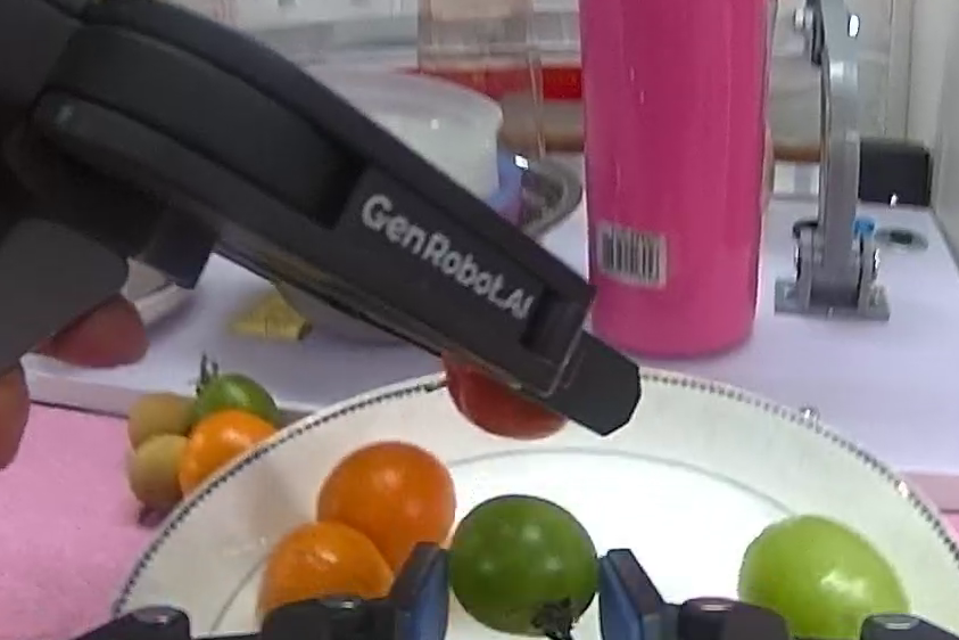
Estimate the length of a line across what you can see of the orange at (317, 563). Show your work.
Actual size ~ 2.8 cm
Endpoints: (264, 572), (381, 554)
Apparent size = sqrt((381 - 264)**2 + (572 - 554)**2) = 118 px
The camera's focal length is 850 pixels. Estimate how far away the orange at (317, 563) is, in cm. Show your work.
Depth = focal length * actual size / apparent size = 850 * 2.8 / 118 = 20.2 cm
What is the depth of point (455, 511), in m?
0.224
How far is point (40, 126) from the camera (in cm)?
8.6
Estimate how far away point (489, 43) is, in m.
0.406
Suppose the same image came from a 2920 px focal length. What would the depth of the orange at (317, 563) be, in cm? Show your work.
Depth = focal length * actual size / apparent size = 2920 * 2.8 / 118 = 69.3 cm
